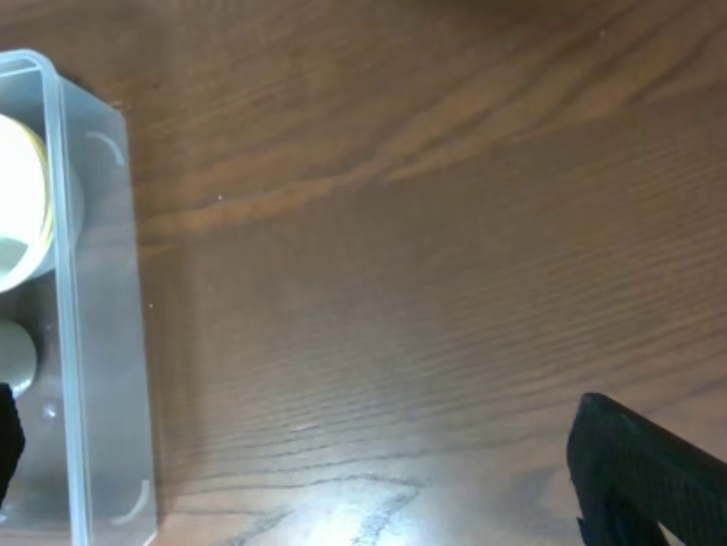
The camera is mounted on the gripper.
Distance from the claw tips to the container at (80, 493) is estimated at 0.247 metres.
